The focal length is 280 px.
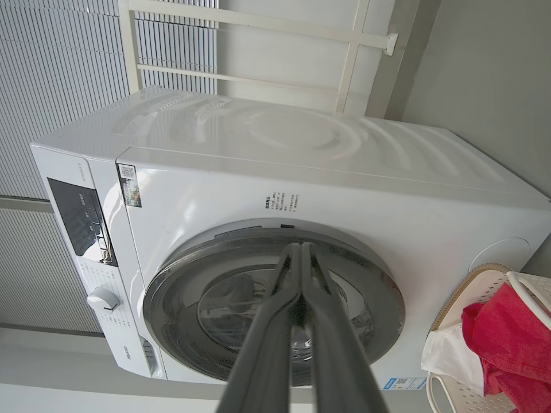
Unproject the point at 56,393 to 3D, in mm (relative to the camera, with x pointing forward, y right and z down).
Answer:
(1797, -1458, 1242)

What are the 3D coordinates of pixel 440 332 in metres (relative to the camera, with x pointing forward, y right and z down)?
(0.529, 0.334, 0.256)

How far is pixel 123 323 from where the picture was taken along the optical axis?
1.997ft

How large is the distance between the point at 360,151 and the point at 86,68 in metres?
1.382

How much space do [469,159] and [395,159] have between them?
7.71 inches

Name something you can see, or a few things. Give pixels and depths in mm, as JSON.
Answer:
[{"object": "machine", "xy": [327, 189], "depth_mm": 416}]

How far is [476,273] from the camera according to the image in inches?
17.95

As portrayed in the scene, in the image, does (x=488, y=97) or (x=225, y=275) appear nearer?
(x=225, y=275)

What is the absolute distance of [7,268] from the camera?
1921mm

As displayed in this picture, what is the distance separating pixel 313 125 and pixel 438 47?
2.064ft

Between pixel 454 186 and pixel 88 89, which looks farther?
pixel 88 89

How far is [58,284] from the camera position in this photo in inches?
77.90

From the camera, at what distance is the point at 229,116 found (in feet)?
2.078

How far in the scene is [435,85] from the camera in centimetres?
92.0

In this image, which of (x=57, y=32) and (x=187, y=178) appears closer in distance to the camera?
(x=187, y=178)

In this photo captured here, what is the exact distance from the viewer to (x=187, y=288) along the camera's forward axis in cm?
49.4

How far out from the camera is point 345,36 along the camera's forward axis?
1.153 meters

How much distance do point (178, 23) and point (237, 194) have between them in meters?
1.146
